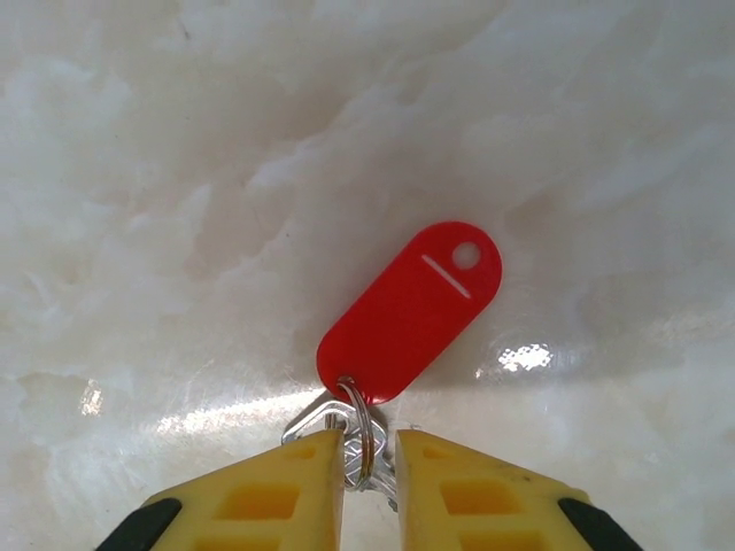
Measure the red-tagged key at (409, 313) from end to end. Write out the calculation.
Physical size ≈ 5.0 cm
Edges: (332, 393), (485, 235)
Apparent size = √((485 - 332)² + (393 - 235)²) = 220 px
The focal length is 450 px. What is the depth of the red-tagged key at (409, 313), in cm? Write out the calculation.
Depth = focal length · physical size / apparent size = 450 · 5.0 / 220 = 10.2 cm
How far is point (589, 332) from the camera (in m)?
0.102
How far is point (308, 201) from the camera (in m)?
0.096
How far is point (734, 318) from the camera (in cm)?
9.9
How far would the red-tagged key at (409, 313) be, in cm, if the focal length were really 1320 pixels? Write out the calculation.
Depth = focal length · physical size / apparent size = 1320 · 5.0 / 220 = 30.0 cm
